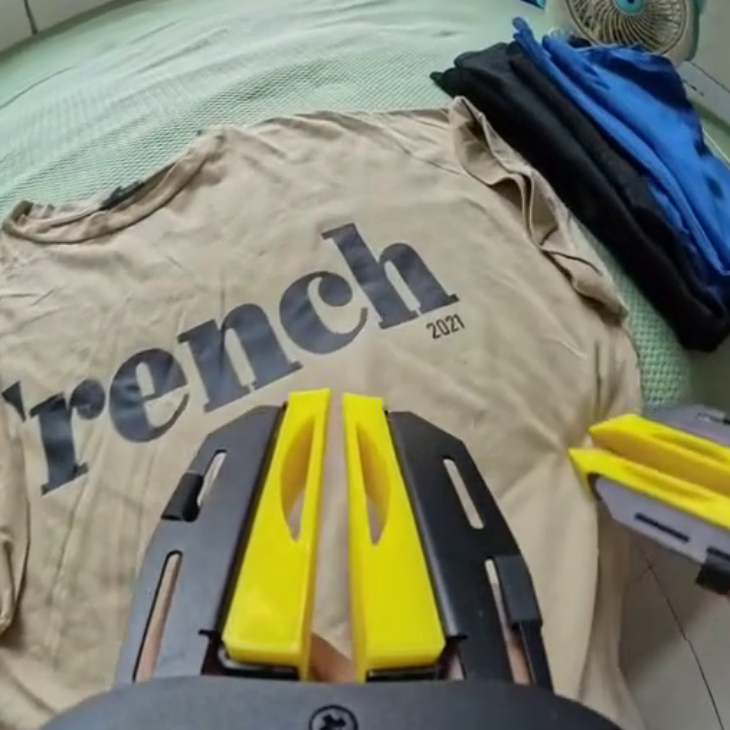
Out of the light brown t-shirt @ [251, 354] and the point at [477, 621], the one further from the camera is the light brown t-shirt @ [251, 354].
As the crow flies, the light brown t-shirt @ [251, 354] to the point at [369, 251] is 12.1 cm.
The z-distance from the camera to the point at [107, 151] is 36.7 cm.
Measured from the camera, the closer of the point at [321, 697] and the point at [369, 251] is the point at [321, 697].
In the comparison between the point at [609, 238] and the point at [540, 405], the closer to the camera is the point at [540, 405].
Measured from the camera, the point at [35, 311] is 26.7 cm away.
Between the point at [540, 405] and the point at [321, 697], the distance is 24.7 cm.
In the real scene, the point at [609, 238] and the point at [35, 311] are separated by 48.9 cm, point to point.
